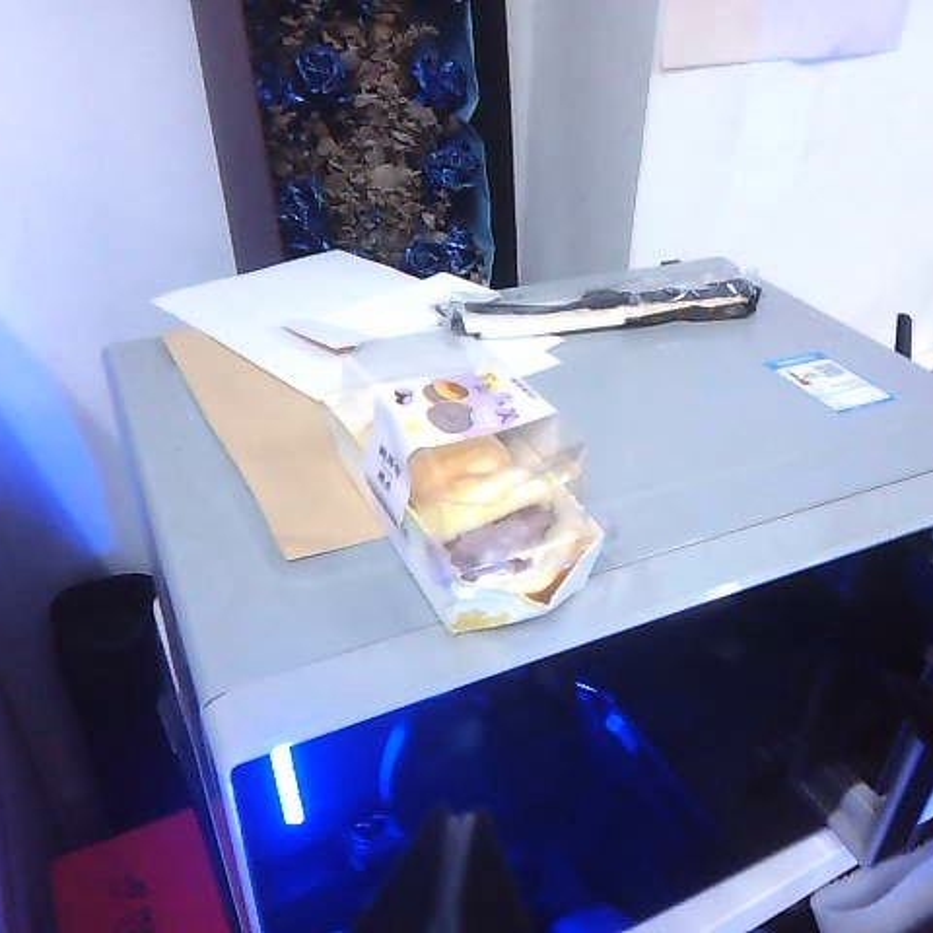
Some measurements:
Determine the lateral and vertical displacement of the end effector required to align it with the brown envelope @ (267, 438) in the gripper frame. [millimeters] left by 129 mm, then down by 115 mm
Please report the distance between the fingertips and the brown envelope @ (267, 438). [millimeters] 360 mm
